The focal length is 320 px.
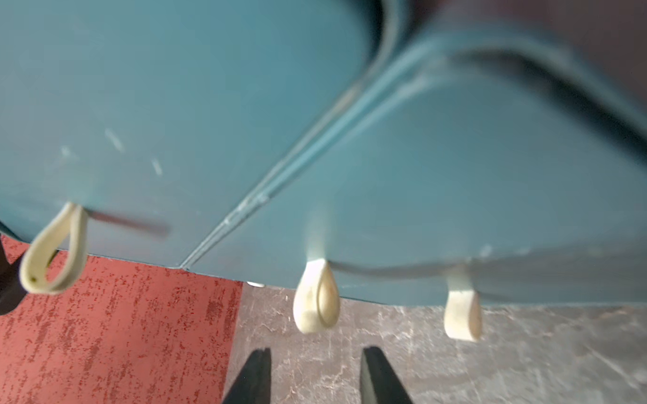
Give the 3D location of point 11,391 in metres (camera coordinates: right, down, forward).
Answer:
(-0.486, 0.274, 0.486)

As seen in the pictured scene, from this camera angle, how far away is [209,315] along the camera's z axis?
65.0cm

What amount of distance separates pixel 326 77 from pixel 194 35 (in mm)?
16

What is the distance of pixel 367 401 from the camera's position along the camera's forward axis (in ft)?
0.28

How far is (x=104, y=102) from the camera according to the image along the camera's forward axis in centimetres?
4.2

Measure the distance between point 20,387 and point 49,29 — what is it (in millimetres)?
700

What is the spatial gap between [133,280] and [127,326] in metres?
0.08

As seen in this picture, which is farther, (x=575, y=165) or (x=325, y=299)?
(x=325, y=299)

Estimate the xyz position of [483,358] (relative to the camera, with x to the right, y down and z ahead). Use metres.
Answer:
(0.084, 0.077, 0.175)

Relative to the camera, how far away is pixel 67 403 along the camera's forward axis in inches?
20.27

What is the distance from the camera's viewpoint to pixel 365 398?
0.09 metres

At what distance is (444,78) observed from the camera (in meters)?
0.04

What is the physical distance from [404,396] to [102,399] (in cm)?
66.7

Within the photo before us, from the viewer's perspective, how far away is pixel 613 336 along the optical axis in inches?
5.18

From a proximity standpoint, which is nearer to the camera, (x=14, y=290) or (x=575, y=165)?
(x=575, y=165)

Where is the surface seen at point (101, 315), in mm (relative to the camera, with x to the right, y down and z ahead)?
(-398, 190, 562)

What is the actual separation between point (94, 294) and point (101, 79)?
67.1 cm

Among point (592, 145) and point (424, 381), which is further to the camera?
point (424, 381)

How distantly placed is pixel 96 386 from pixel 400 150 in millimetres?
701

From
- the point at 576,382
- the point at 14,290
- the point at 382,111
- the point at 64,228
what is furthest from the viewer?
the point at 14,290

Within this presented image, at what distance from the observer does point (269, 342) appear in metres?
0.44

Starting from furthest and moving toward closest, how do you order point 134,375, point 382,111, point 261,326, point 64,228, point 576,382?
point 134,375
point 261,326
point 576,382
point 64,228
point 382,111

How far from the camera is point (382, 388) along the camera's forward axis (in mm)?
76
